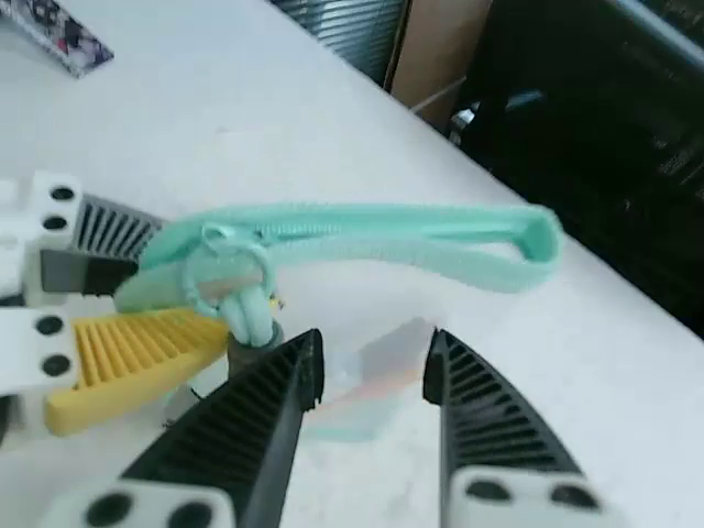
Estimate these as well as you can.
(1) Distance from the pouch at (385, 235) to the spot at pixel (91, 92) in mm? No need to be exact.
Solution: 403 mm
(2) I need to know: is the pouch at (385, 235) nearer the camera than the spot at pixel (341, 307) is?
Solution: Yes
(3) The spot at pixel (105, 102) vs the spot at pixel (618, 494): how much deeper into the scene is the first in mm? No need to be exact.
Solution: 87 mm
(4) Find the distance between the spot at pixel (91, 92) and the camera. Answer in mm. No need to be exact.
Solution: 433 mm
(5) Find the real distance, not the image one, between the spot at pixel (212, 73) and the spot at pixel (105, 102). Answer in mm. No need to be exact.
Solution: 109 mm
